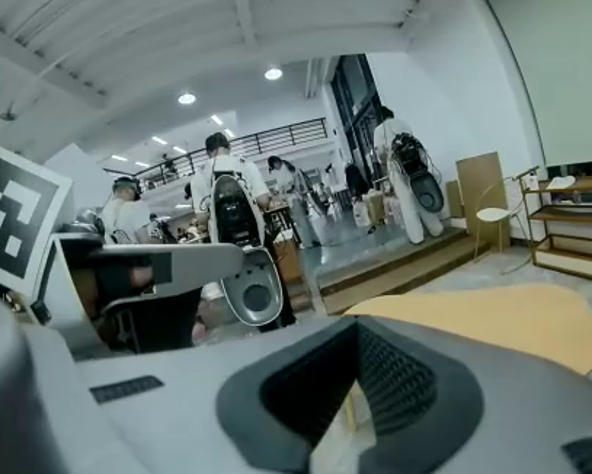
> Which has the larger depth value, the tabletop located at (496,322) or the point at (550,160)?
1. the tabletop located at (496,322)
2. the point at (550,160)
2. the point at (550,160)
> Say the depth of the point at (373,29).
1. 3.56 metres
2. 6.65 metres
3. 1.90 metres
3. 1.90 metres
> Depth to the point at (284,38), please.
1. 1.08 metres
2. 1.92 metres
2. 1.92 metres
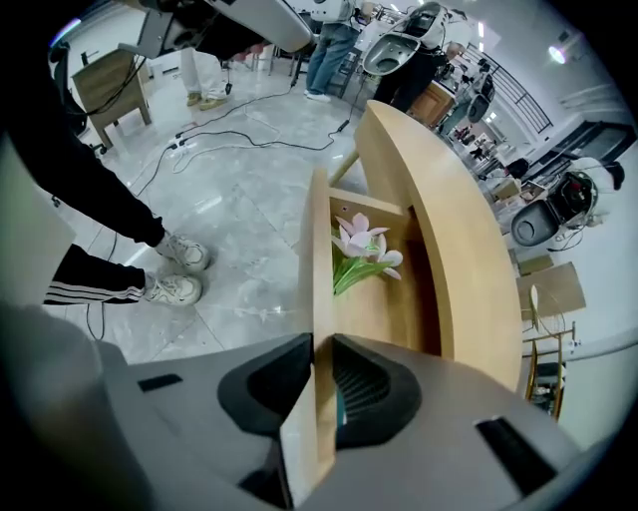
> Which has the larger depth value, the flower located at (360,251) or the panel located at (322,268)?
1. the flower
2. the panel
1. the flower
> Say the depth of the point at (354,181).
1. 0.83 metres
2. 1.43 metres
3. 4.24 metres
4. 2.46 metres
1. 0.83 metres
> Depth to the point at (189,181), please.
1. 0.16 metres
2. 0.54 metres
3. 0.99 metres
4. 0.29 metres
2. 0.54 metres
